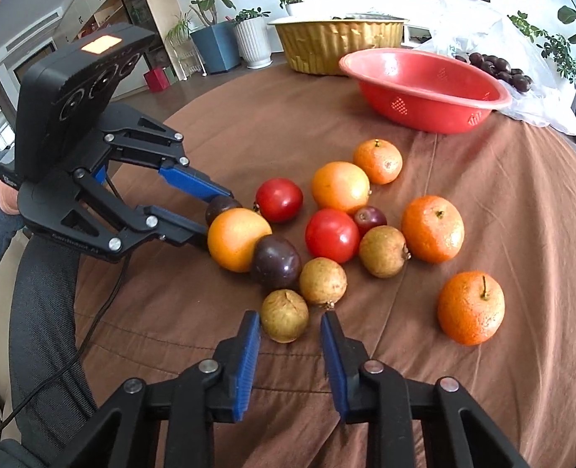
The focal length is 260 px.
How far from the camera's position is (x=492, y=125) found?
221 mm

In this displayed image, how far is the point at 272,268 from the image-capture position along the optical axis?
126 mm

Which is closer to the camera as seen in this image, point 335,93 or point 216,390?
point 216,390

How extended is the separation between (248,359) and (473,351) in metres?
0.119

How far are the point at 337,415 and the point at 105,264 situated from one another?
222 mm

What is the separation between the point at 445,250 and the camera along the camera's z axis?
12.1 cm

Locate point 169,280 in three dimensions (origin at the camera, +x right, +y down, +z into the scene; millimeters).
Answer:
(-84, 32, 167)

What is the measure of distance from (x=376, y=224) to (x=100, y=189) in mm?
170

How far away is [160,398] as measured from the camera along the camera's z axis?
2.42 inches

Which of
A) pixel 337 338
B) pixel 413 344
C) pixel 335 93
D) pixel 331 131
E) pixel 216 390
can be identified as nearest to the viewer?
pixel 216 390

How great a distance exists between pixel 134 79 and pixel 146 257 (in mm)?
3924

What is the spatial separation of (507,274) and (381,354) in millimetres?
105

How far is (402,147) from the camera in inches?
8.32

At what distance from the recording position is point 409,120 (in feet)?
0.691

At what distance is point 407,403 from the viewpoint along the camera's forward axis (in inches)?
2.21

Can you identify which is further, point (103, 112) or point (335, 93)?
point (335, 93)

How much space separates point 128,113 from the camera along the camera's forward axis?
0.538 feet

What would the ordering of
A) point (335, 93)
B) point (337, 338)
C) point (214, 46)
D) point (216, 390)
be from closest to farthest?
1. point (216, 390)
2. point (337, 338)
3. point (335, 93)
4. point (214, 46)

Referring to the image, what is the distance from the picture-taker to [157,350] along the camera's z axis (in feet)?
0.445

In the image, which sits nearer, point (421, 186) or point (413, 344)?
point (413, 344)

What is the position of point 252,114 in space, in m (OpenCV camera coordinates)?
(-0.045, -0.152, 0.299)

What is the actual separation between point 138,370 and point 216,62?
270.4 centimetres

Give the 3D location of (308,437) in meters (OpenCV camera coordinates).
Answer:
(0.010, 0.097, 0.094)
